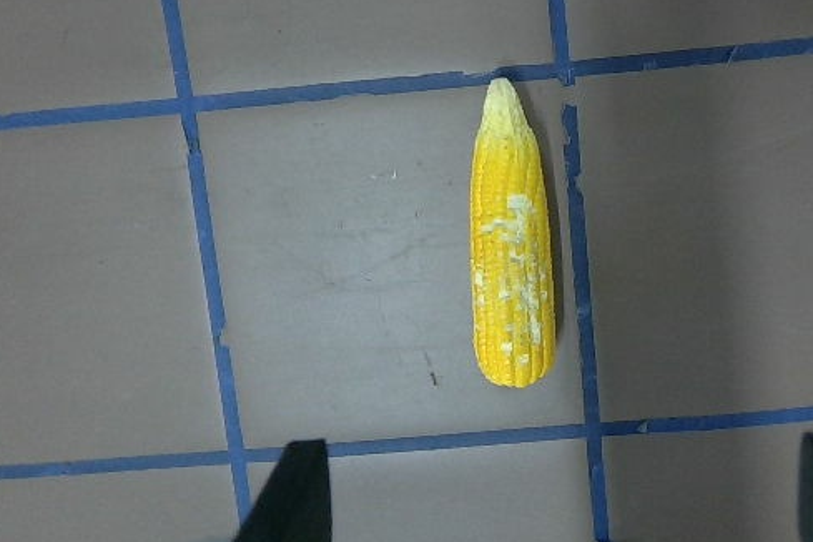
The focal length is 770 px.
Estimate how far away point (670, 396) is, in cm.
50.0
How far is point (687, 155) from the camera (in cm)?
47.7
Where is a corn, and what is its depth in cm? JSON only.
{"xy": [511, 216], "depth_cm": 43.5}
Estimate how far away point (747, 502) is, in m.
0.510
